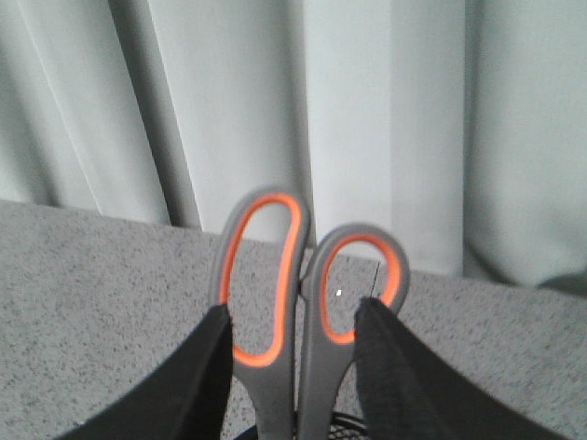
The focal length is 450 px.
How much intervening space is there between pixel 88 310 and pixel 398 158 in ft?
0.879

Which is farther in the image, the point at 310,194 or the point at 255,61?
the point at 310,194

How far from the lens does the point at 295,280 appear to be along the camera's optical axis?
0.180 meters

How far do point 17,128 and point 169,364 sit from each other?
1.615ft

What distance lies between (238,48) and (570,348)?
0.319 metres

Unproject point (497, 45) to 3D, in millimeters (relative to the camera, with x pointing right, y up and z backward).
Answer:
(139, 119, -312)

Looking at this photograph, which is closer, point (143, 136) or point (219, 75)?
point (219, 75)

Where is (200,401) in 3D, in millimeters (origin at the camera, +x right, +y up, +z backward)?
(-16, -31, -79)

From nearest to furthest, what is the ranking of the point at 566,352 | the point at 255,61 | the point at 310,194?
the point at 566,352
the point at 255,61
the point at 310,194

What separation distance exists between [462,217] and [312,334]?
0.239 m

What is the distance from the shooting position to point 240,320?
0.353m

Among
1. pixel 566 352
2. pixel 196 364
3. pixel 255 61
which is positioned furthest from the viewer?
pixel 255 61

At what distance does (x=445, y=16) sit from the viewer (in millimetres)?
284

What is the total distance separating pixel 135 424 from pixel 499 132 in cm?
34.2

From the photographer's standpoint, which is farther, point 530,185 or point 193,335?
point 530,185

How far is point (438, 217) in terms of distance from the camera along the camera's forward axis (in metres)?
0.366

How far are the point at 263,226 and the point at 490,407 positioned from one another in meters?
0.370

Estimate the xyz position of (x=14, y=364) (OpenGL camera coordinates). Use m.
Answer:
(-0.195, -0.101, -0.326)

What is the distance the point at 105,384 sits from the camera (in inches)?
12.19

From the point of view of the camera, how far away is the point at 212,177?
1.360ft

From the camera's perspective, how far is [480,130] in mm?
348

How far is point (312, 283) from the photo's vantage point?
7.02 inches

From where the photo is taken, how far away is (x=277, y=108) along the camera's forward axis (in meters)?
0.378
